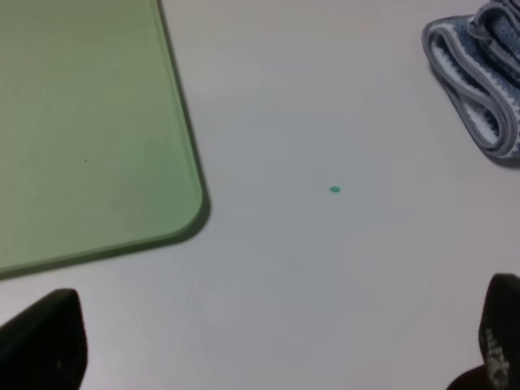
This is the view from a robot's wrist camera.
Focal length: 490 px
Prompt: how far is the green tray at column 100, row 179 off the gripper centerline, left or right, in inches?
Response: Best guess: 5.2 inches to the left.

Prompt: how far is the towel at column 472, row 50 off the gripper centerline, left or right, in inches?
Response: Best guess: 7.1 inches to the right.

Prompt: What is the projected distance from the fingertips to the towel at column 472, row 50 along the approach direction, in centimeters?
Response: 34.8 centimeters from the fingertips.

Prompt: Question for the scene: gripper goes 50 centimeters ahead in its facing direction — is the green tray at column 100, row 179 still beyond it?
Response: No.

